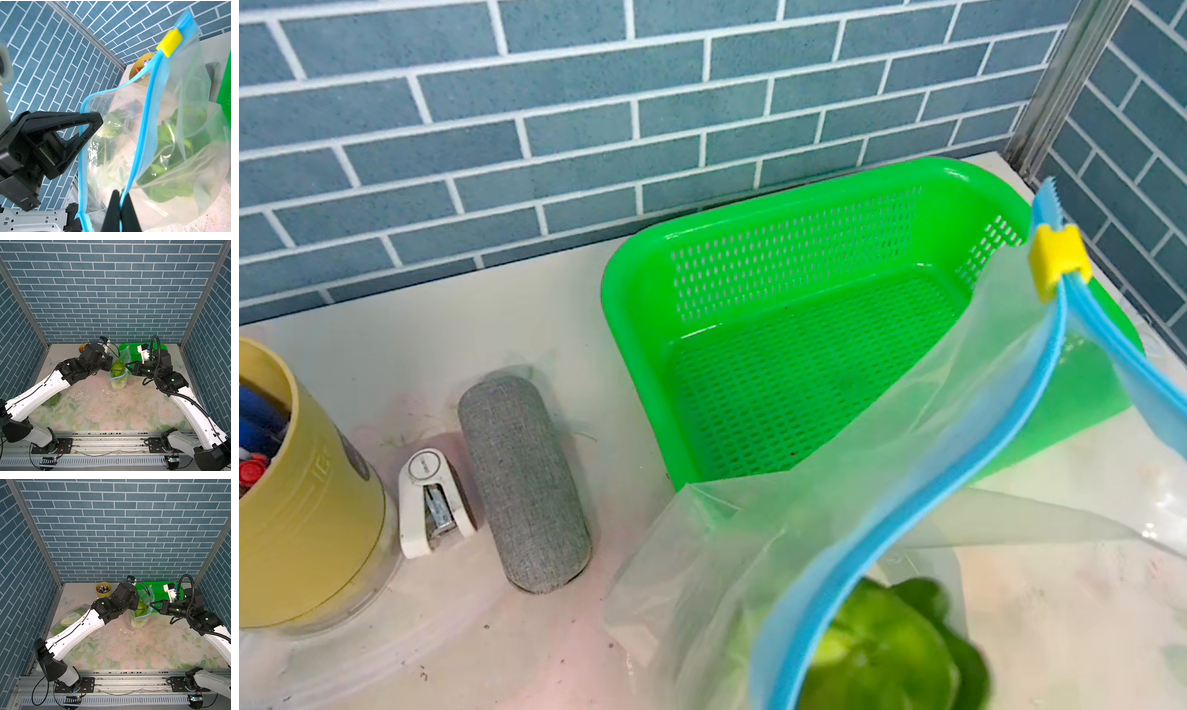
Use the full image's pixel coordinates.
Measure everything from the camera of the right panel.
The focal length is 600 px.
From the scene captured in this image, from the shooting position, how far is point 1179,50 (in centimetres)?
54.9

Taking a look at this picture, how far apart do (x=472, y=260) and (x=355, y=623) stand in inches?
11.69

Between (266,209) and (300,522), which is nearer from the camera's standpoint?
(300,522)

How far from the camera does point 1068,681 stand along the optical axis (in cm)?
39.8

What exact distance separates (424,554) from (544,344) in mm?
179

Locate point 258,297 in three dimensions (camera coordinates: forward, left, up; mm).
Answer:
(532, 363, 43)

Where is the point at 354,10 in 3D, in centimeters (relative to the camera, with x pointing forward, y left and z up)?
(40.6, 21.7, 19.9)

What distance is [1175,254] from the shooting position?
60.0 cm

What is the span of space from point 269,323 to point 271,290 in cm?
2.5

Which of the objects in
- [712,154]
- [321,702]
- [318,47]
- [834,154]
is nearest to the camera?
[321,702]

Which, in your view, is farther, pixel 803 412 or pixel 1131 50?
pixel 1131 50

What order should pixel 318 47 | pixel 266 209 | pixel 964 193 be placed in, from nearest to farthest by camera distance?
pixel 318 47, pixel 266 209, pixel 964 193

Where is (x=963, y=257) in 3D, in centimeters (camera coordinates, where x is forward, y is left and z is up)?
(56.9, -24.6, 8.7)

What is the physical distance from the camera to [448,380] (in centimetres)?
50.7

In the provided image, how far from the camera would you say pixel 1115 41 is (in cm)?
60.6

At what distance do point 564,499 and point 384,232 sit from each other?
268 mm

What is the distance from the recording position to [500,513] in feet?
1.359

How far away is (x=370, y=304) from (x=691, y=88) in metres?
0.320

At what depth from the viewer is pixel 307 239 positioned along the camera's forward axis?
511 millimetres

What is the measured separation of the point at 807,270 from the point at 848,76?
0.184m

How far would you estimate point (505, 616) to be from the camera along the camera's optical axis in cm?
41.0

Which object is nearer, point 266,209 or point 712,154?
point 266,209

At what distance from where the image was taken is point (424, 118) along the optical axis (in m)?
0.471
